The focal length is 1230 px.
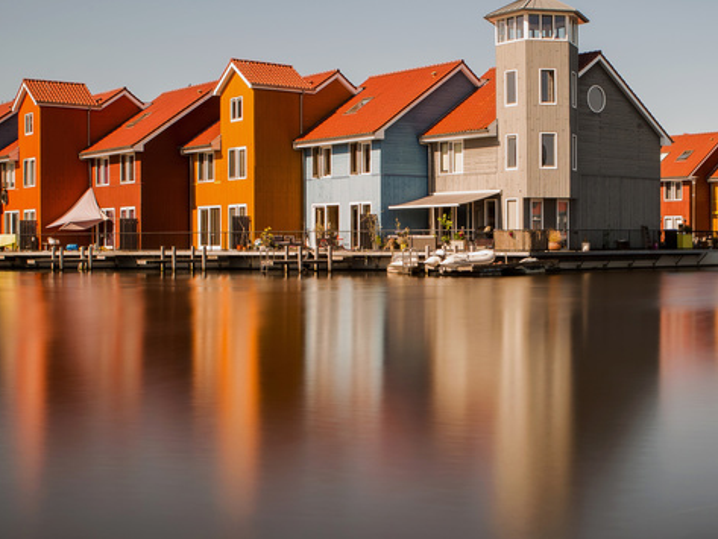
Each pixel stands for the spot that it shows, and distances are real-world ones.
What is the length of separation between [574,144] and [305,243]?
43.8 feet

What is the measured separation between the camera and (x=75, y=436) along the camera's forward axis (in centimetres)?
1170

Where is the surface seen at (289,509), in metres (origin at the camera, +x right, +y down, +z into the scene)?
(-0.47, 1.62, 8.33)

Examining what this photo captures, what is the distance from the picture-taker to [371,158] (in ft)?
191

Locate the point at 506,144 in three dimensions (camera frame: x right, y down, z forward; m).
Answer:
(6.62, -5.59, 55.25)

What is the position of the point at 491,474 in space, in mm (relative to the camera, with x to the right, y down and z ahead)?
(1015, 1576, 9400)

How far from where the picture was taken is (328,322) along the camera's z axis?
25511 millimetres

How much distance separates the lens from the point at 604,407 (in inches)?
513

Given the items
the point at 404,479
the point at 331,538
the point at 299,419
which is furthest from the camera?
the point at 299,419

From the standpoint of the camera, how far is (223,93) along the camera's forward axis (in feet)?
209

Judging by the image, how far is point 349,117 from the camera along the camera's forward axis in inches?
2416

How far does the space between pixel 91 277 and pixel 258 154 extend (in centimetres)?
1085

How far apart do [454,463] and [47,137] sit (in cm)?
6451

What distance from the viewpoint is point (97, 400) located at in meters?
14.3

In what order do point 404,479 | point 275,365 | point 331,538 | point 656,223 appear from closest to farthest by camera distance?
point 331,538, point 404,479, point 275,365, point 656,223

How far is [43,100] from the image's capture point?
71.4m

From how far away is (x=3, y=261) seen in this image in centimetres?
6994

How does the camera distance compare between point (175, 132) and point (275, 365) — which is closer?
point (275, 365)

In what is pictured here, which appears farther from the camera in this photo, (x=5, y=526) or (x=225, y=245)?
(x=225, y=245)

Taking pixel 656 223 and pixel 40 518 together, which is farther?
pixel 656 223

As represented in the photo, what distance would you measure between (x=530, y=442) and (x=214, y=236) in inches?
2162

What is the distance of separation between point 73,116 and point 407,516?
221ft

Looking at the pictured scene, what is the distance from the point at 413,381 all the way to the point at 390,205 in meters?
42.7
